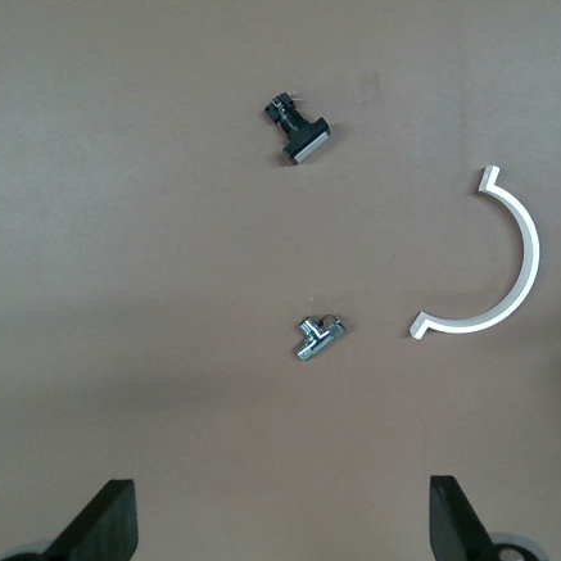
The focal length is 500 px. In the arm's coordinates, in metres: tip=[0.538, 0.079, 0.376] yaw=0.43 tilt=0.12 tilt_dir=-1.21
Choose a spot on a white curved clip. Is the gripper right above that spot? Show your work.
White curved clip: at (425, 321)
Where the gripper would land: (310, 285)
Error right in the image ≈ 0.121 m
Error up in the image ≈ -0.038 m
Image right, in the arm's axes = (cos(yaw), sin(yaw)) = (cos(0.43), sin(0.43)) = (0.909, 0.417)
Image up, in the arm's axes = (-sin(yaw), cos(yaw)) = (-0.417, 0.909)
Move = error right · image right + error up · image up = 0.121 · (0.909, 0.417) + (-0.038) · (-0.417, 0.909) = (0.126, 0.016) m
Target = tip + move = (0.538, 0.079) + (0.126, 0.016) = (0.664, 0.095) m
Distance to move = √(0.126² + 0.016²) = 0.127 m
Lined up (within 0.02 m)? 0.127 ≥ 0.02, so no
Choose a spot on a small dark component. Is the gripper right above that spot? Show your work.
Small dark component: at (306, 135)
Where the gripper would land: (310, 285)
Error right in the image ≈ -0.001 m
Error up in the image ≈ 0.152 m
Image right, in the arm's axes = (cos(yaw), sin(yaw)) = (cos(0.43), sin(0.43)) = (0.909, 0.417)
Image up, in the arm's axes = (-sin(yaw), cos(yaw)) = (-0.417, 0.909)
Move = error right · image right + error up · image up = -0.001 · (0.909, 0.417) + 0.152 · (-0.417, 0.909) = (-0.064, 0.138) m
Target = tip + move = (0.538, 0.079) + (-0.064, 0.138) = (0.474, 0.217) m
Distance to move = √((-0.064)² + 0.138²) = 0.152 m
Lined up (within 0.02 m)? 0.152 ≥ 0.02, so no
